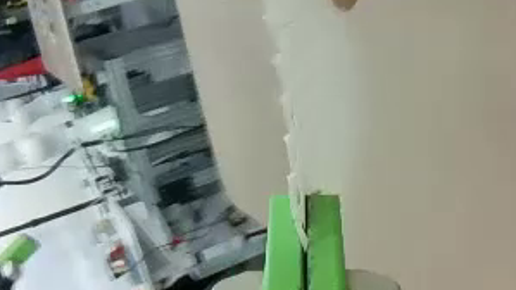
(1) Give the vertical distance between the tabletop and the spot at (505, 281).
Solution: 0 millimeters
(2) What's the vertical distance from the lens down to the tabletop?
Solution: 287 millimeters
